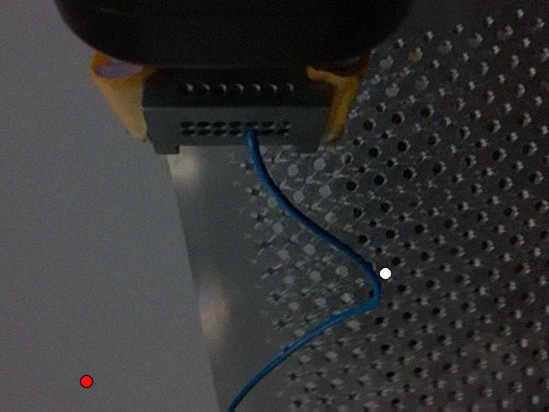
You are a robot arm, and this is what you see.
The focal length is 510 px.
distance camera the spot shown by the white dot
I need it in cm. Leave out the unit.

37.9

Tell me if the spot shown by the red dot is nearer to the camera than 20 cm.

no

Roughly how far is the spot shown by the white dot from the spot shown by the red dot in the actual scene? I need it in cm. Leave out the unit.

25.5

